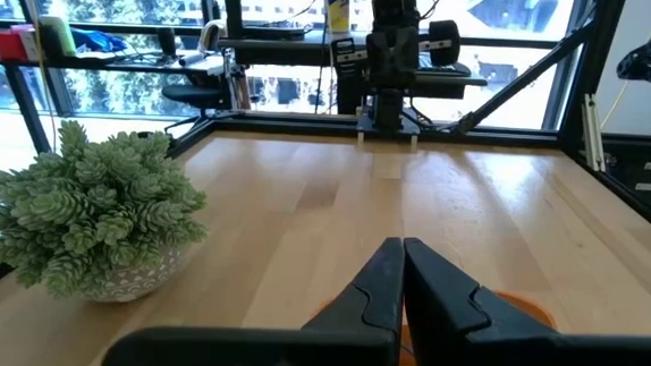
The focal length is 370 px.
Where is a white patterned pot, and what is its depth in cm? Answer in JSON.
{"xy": [132, 282], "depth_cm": 29.3}
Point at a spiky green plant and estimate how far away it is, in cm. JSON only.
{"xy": [91, 214], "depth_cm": 25.2}
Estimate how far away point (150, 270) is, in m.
0.295
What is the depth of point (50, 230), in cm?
24.4
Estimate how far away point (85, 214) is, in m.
0.249
